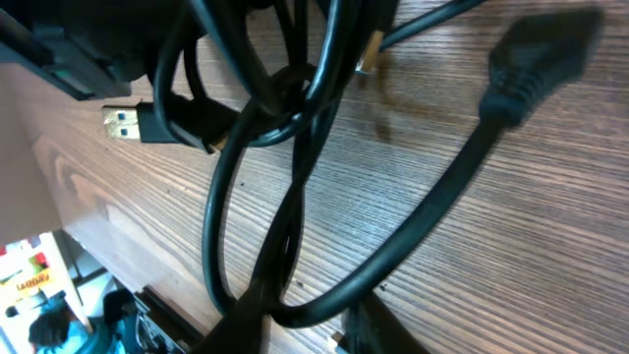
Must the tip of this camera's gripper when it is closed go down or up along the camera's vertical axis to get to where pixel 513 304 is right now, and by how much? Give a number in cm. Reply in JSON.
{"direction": "down", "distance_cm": 2.0}

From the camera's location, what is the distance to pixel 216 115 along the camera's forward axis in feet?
0.35

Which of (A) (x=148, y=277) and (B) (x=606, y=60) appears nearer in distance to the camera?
(B) (x=606, y=60)

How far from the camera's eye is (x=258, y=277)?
0.09 m

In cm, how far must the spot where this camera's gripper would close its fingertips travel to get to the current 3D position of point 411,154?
7.8

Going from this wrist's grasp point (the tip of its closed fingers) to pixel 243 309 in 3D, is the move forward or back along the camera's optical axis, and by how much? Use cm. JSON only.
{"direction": "back", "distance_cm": 2.1}

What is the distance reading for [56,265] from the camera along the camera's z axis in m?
1.69

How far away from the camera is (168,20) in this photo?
124 mm

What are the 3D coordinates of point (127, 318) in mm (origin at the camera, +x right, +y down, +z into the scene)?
(-1175, 904, 2014)

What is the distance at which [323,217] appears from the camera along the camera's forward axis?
0.19 metres

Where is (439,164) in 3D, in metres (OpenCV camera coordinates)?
(0.054, -0.005, 0.135)

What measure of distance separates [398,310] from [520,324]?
5.9 centimetres

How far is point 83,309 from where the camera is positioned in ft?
6.10

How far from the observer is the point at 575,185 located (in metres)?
0.11

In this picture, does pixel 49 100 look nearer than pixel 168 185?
No

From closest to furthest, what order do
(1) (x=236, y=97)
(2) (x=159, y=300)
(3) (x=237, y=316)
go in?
(3) (x=237, y=316) < (1) (x=236, y=97) < (2) (x=159, y=300)

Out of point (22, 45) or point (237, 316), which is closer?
point (237, 316)

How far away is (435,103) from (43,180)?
2.644 ft

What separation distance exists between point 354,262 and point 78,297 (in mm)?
2240

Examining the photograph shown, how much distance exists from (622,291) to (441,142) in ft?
0.26

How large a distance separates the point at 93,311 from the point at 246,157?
2.35 metres

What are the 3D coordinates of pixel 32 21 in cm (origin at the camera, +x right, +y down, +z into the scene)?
(-9.2, -5.1, 10.4)

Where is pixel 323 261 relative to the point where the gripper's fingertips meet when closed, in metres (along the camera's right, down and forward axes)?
(0.008, 0.019, 0.106)

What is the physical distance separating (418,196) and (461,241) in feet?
0.09

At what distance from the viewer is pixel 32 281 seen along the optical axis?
1.68 m

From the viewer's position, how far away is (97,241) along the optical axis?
554 millimetres

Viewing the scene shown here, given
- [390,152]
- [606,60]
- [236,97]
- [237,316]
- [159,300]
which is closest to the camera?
[237,316]
